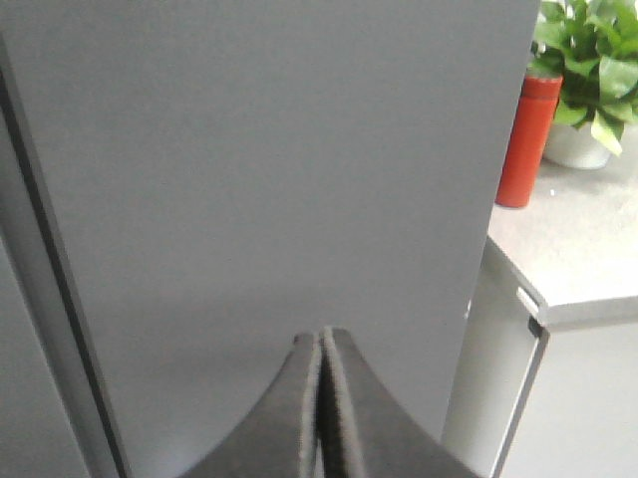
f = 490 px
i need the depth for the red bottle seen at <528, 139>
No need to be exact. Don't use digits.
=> thirty-one inches
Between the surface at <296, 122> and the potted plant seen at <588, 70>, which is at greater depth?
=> the potted plant seen at <588, 70>
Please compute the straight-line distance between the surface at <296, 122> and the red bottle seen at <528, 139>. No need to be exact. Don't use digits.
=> nineteen inches
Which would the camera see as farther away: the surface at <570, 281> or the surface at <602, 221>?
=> the surface at <602, 221>
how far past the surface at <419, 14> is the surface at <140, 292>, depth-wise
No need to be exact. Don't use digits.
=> four inches
